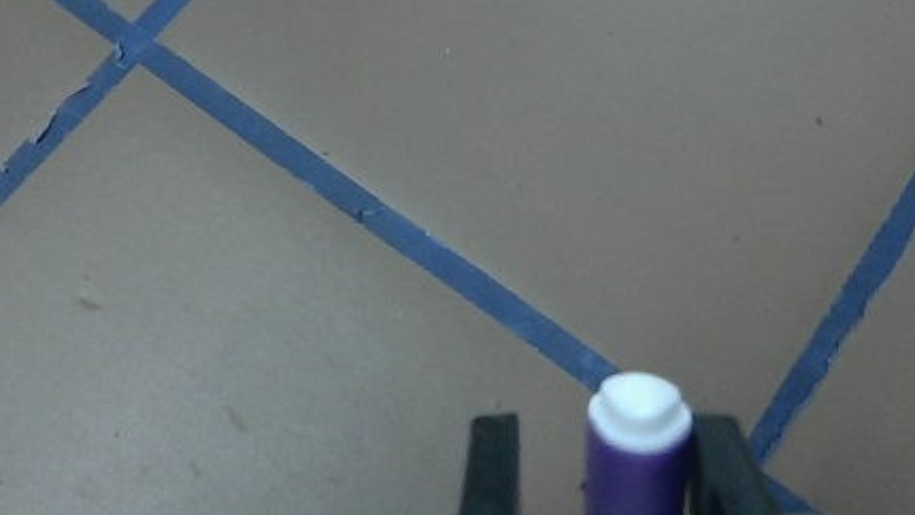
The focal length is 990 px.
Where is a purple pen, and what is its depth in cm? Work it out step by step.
Location: (637, 413)
Opposite edges: (586, 499), (684, 503)
Span in the image = √((684 − 586)² + (503 − 499)²) = 98 px
Actual span ≈ 1.5 cm
Depth = focal length × actual span / span in the image = 990 × 1.5 / 98 = 15.2 cm
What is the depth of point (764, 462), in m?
0.288
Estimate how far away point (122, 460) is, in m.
0.289
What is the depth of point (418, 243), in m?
0.312
